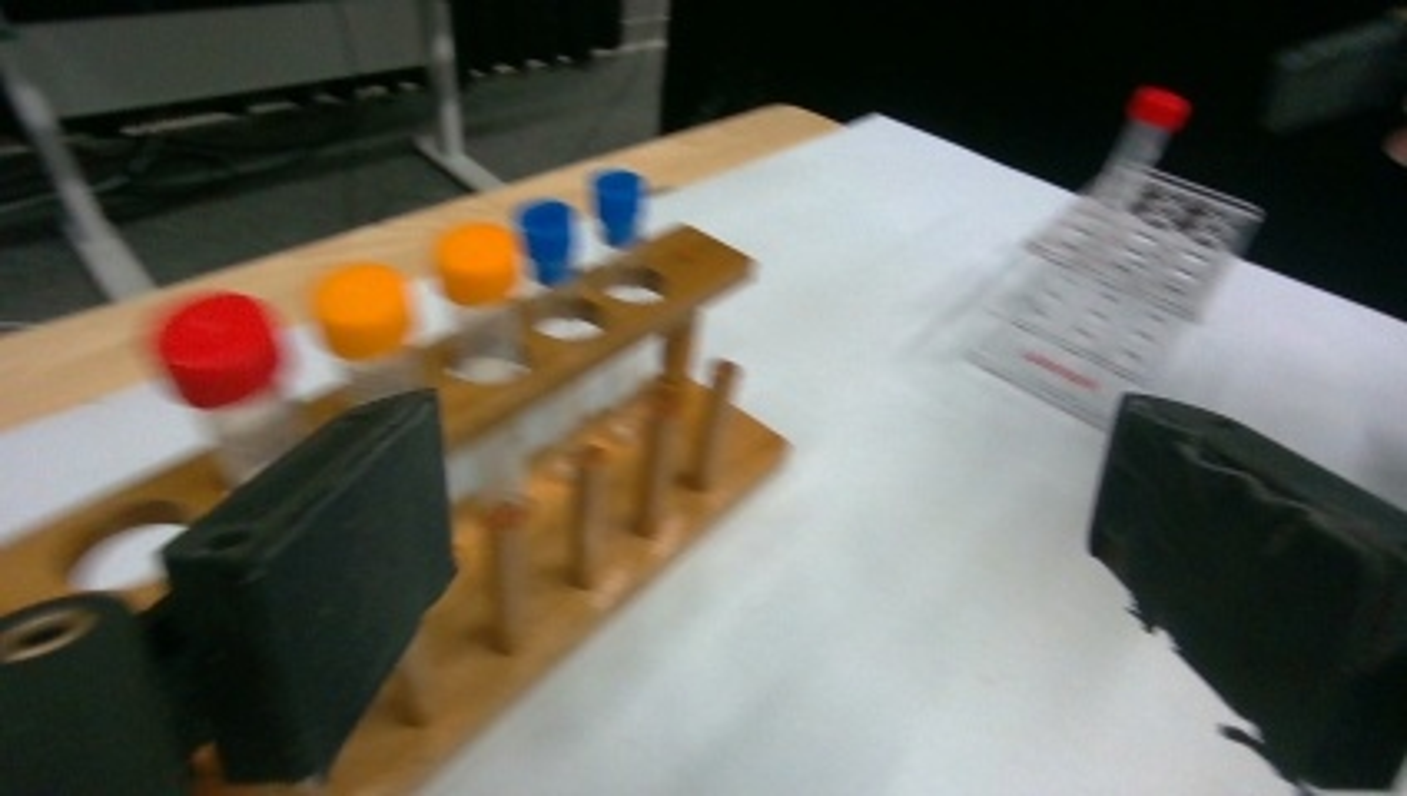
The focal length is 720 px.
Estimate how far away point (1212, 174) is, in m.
0.863
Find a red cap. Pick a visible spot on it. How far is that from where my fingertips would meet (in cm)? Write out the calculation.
Where the fingertips would meet: pixel (764, 447), depth ≈ 11.4 cm
Red cap: pixel (217, 346), depth ≈ 12.8 cm
Ahead = object depth - fingertip depth = 12.8 - 11.4 = 1.4 cm
Right of the fingertips ≈ -9.6 cm
Down from the fingertips ≈ -1.7 cm
Distance = sqrt(ahead^2 + right^2 + down^2) = sqrt(1.4^2 + (-9.6)^2 + (-1.7)^2) = 9.8 cm
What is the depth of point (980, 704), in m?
0.235
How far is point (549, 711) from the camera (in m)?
0.217
